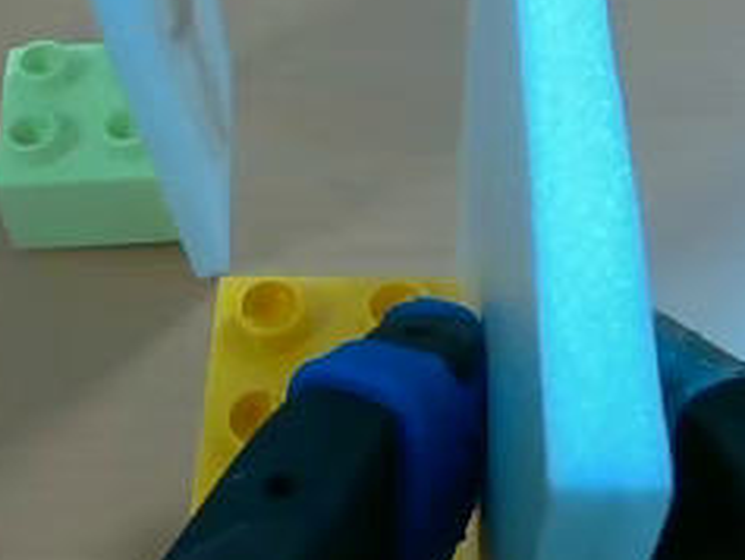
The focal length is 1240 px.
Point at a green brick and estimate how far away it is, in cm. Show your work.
Position in the image: (80, 140)
Endpoints: (71, 46), (84, 244)
Size in the image = √((84 − 71)² + (244 − 46)²) = 198 px
Physical size ≈ 3.3 cm
Distance from the camera = focal length × physical size / size in the image = 1240 × 3.3 / 198 = 20.7 cm
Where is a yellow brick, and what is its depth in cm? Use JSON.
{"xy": [240, 366], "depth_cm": 17.6}
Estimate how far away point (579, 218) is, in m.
0.08
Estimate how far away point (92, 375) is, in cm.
20.2
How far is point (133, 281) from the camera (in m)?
0.21
